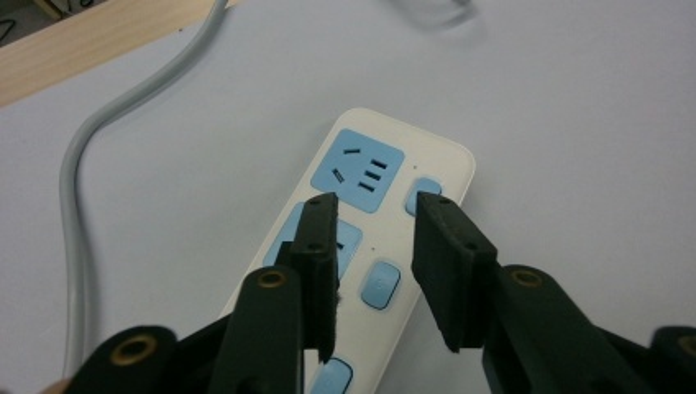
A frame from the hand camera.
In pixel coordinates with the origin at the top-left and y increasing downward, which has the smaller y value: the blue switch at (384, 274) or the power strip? the power strip
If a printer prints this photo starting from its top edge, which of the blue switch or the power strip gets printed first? the power strip
